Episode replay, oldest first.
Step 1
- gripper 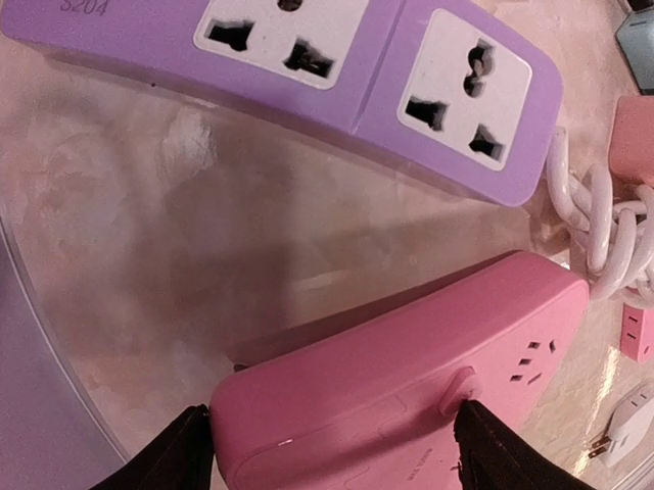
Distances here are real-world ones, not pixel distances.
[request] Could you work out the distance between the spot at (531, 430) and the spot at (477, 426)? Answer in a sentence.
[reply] Between the spot at (531, 430) and the spot at (477, 426), the distance is 0.139 m.
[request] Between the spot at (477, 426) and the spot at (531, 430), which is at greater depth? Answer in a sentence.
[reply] Comparing the spot at (531, 430) and the spot at (477, 426), the more distant object is the spot at (531, 430).
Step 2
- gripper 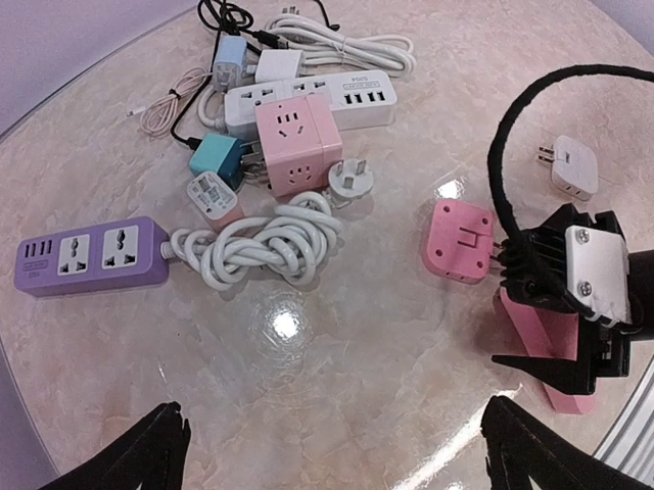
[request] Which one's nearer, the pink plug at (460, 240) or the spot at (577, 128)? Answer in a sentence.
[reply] Of the pink plug at (460, 240) and the spot at (577, 128), nearest the camera position is the pink plug at (460, 240).
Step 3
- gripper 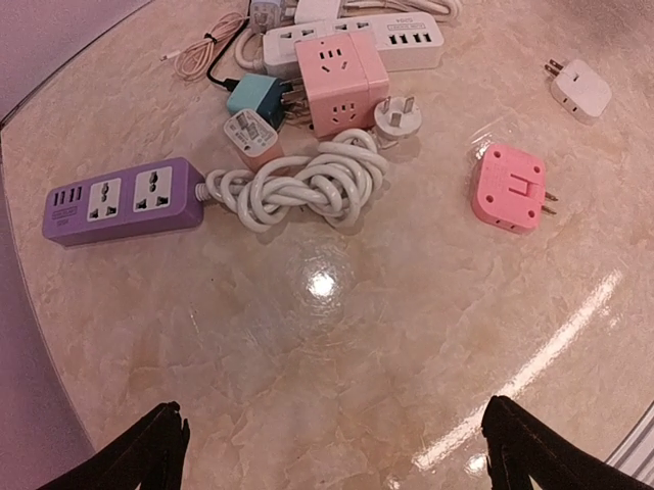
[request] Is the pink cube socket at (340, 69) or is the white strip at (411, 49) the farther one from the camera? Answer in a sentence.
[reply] Between the white strip at (411, 49) and the pink cube socket at (340, 69), the one that lies farther from the camera is the white strip.
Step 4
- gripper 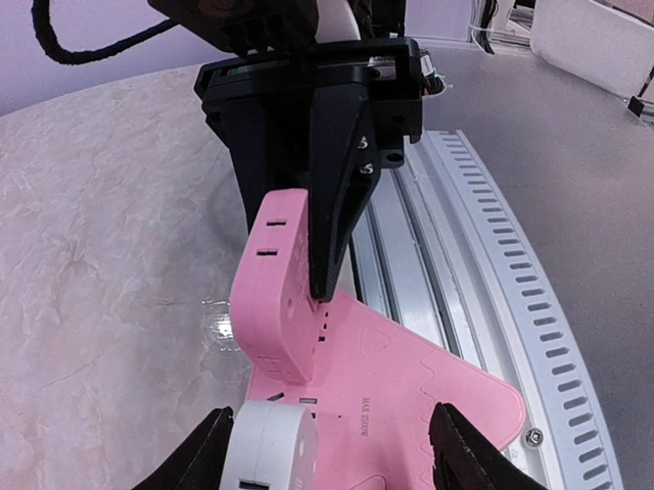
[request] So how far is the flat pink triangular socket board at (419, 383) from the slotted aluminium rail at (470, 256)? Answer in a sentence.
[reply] Between the flat pink triangular socket board at (419, 383) and the slotted aluminium rail at (470, 256), the distance is 0.122 m.
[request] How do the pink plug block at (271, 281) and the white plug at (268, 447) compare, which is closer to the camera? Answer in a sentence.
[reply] Comparing how far the pink plug block at (271, 281) and the white plug at (268, 447) are from the camera, the nearer is the white plug.
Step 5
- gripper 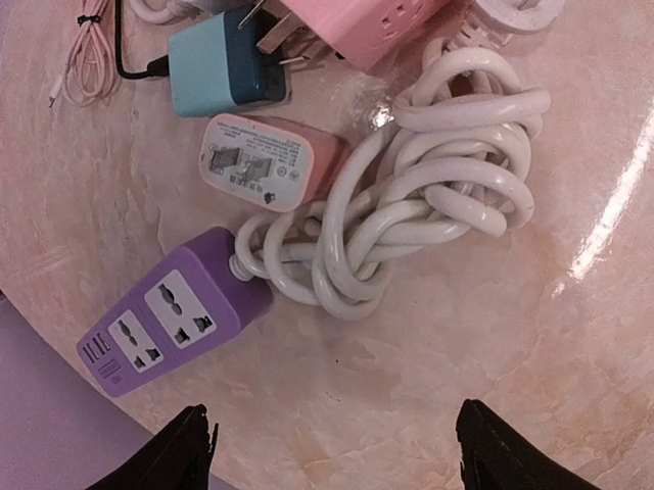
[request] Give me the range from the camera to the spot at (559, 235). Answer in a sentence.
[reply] The range from the camera to the spot at (559, 235) is 0.133 m.
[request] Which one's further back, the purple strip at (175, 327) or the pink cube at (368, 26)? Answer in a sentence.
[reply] As for the purple strip at (175, 327) and the pink cube at (368, 26), the farther away is the purple strip.
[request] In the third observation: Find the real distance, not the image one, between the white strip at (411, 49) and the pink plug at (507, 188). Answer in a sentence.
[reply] Taking depth into account, the white strip at (411, 49) and the pink plug at (507, 188) are 0.143 m apart.
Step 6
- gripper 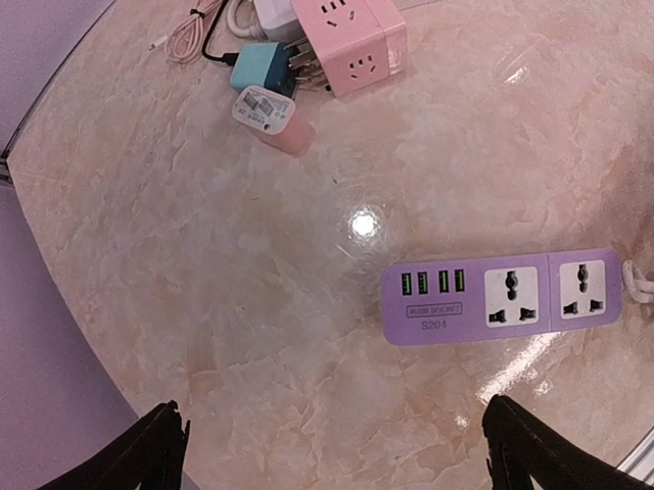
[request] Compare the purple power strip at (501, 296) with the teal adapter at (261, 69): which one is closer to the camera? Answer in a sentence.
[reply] Weighing the purple power strip at (501, 296) against the teal adapter at (261, 69) for camera distance, the nearer is the purple power strip.
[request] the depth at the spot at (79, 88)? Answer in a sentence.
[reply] The spot at (79, 88) appears at a camera distance of 0.316 m.
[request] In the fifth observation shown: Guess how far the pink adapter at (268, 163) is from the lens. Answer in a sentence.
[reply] In camera coordinates, the pink adapter at (268, 163) has a depth of 0.115 m.
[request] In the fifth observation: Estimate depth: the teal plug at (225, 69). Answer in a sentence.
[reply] The teal plug at (225, 69) appears at a camera distance of 0.123 m.
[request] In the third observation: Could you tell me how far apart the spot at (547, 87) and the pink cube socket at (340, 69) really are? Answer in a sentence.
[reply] The distance separating the spot at (547, 87) and the pink cube socket at (340, 69) is roughly 0.217 m.
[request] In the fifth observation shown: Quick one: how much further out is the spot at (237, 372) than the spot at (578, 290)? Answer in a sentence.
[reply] The camera's distance to the spot at (237, 372) is greater than its distance to the spot at (578, 290) by 0.068 m.
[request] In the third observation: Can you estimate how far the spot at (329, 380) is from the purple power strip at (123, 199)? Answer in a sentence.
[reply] The estimated distance from the spot at (329, 380) to the purple power strip at (123, 199) is 0.209 m.
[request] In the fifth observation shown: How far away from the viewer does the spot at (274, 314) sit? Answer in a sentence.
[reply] The spot at (274, 314) appears at a camera distance of 0.184 m.
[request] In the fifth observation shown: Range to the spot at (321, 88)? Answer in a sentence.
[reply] The spot at (321, 88) lies at roughly 0.143 m from the camera.
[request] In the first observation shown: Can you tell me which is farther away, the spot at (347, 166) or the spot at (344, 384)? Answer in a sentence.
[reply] Comparing how far the spot at (347, 166) and the spot at (344, 384) are from the camera, the farther is the spot at (347, 166).
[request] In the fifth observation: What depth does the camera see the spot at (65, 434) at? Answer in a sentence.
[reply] The distance from the camera to the spot at (65, 434) is 0.249 m.
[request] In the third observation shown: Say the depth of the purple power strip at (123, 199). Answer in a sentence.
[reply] The purple power strip at (123, 199) appears at a camera distance of 0.253 m.
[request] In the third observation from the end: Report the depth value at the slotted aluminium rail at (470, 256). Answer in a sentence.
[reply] The camera is separated from the slotted aluminium rail at (470, 256) by 0.227 m.
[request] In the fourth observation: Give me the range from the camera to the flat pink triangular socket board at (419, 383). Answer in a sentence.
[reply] The depth at the flat pink triangular socket board at (419, 383) is 0.131 m.
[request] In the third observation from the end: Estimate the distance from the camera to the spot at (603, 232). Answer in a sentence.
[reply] The depth at the spot at (603, 232) is 0.241 m.
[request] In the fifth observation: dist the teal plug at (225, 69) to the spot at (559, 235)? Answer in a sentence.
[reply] From the teal plug at (225, 69) to the spot at (559, 235) it is 0.152 m.
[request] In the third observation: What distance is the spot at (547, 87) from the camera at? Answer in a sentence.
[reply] The camera sees the spot at (547, 87) at a depth of 0.287 m.
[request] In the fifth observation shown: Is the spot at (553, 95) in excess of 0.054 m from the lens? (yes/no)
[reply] Yes
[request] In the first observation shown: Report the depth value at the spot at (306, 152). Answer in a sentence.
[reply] Looking through the camera, the spot at (306, 152) is about 0.107 m away.
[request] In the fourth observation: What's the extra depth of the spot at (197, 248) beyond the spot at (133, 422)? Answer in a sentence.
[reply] The additional distance from the camera to the spot at (197, 248), beyond the spot at (133, 422), is 0.080 m.
